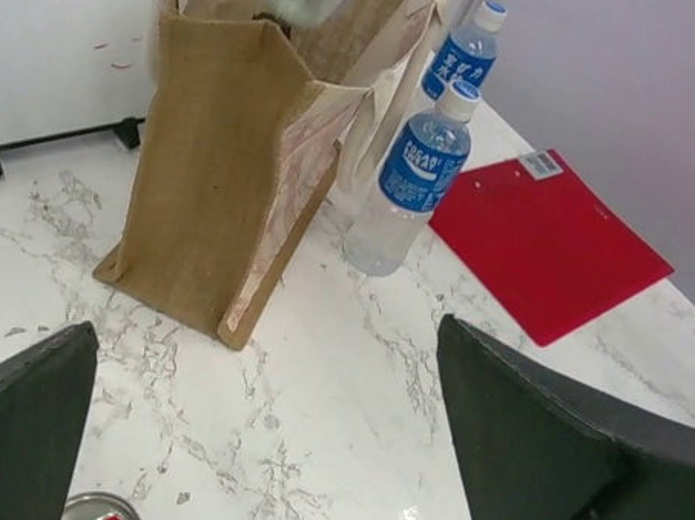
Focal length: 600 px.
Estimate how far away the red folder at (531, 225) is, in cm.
74.8
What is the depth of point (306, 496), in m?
0.446
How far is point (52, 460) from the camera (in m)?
0.118
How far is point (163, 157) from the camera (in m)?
0.423
